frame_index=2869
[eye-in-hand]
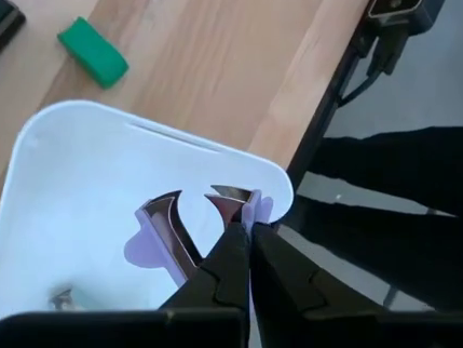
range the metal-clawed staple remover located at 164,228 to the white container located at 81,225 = 109mm
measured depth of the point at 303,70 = 286mm
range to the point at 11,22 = 156mm
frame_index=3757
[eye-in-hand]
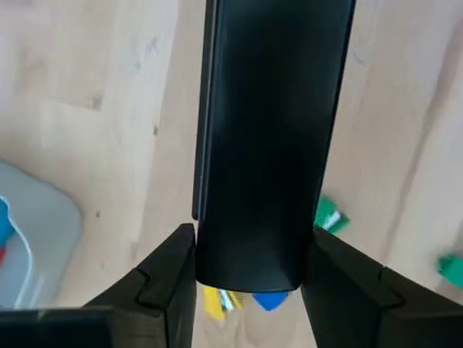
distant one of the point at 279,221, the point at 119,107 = the point at 119,107
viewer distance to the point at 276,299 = 259mm
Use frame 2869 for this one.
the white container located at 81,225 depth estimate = 215mm
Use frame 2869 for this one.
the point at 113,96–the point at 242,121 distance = 96mm
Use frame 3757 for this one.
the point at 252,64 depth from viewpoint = 78mm
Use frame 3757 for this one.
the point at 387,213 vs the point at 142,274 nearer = the point at 142,274
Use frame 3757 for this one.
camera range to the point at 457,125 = 250mm
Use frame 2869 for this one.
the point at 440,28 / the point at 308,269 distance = 2021mm
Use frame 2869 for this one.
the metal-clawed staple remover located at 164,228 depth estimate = 131mm
